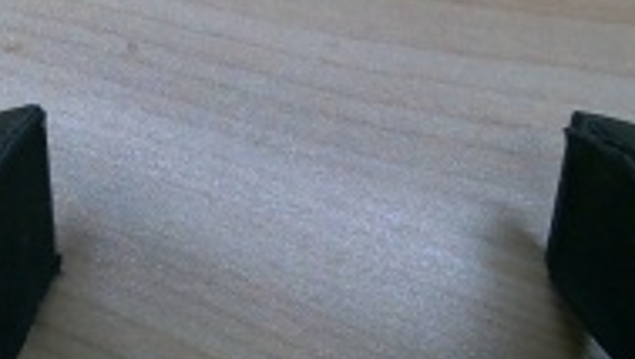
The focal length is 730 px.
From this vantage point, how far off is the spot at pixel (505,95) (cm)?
12.2 cm
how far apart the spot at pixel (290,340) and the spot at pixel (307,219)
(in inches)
0.7 in
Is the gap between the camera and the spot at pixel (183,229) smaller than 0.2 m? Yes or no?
yes
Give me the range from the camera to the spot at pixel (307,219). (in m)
0.110 m
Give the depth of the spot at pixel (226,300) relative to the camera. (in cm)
10.3 cm
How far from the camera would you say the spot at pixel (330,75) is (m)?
0.120 m
